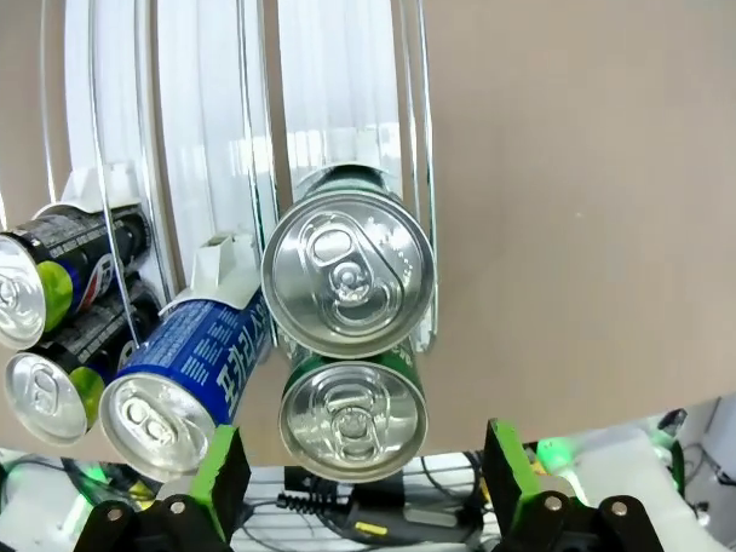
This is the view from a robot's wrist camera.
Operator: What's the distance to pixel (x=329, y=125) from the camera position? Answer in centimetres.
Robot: About 24.2 centimetres.
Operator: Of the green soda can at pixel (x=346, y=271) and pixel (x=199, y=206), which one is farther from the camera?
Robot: pixel (x=199, y=206)
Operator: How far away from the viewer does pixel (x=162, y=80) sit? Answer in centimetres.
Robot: Estimated at 22.8 centimetres.
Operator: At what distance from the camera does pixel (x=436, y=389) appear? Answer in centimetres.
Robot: 30.4 centimetres from the camera.
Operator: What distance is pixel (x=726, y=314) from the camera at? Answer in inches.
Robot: 11.6 inches, roughly.
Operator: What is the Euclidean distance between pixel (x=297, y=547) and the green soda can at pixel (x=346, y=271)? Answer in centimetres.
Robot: 58.4 centimetres
